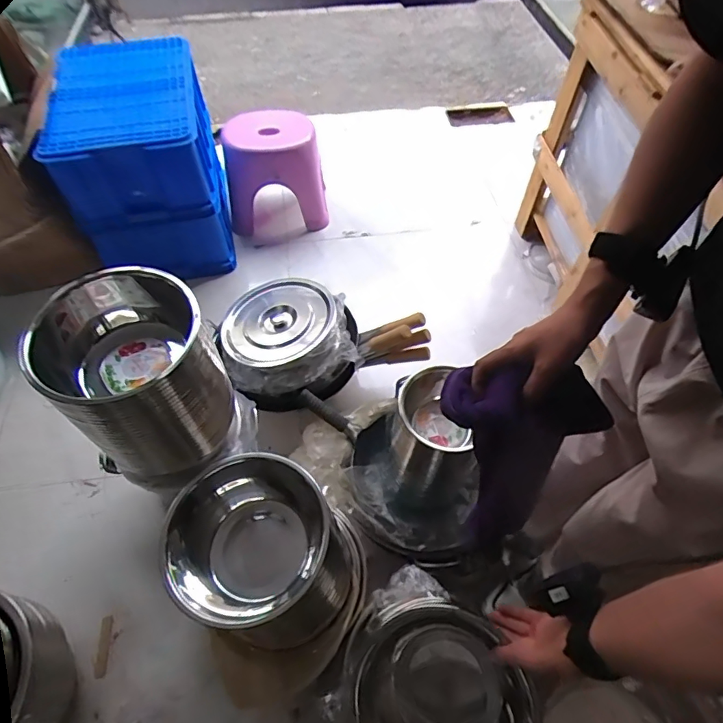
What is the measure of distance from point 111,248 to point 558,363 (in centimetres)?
137.4

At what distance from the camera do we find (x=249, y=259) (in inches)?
66.54

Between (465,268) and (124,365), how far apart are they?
68.68 inches

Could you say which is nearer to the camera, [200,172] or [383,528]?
[383,528]

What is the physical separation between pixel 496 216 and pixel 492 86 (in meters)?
0.856

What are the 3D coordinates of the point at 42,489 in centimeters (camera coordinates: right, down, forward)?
(-78.7, 31.4, 119.3)

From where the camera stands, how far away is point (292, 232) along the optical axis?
5.694ft

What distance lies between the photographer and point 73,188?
4.163ft

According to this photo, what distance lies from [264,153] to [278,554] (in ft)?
3.935

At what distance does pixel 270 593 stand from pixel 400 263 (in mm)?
1630

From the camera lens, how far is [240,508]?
2.539ft

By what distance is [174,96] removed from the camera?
1.369 m

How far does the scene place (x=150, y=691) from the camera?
101.3 cm

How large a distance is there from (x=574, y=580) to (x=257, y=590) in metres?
0.445

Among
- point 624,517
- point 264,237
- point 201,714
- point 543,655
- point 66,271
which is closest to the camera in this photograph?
point 543,655

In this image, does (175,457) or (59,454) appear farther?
(59,454)

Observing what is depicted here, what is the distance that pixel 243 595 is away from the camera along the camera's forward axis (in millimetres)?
704

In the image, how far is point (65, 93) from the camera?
1.354m

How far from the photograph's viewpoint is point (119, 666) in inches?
40.65

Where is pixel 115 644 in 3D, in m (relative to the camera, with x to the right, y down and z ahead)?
(-0.536, 0.617, 1.055)

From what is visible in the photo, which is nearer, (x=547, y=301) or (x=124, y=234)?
(x=124, y=234)

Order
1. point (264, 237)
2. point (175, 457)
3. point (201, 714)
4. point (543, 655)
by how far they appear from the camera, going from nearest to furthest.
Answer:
point (543, 655) < point (175, 457) < point (201, 714) < point (264, 237)

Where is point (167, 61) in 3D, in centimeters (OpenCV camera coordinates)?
(-56.5, -87.5, 141.1)
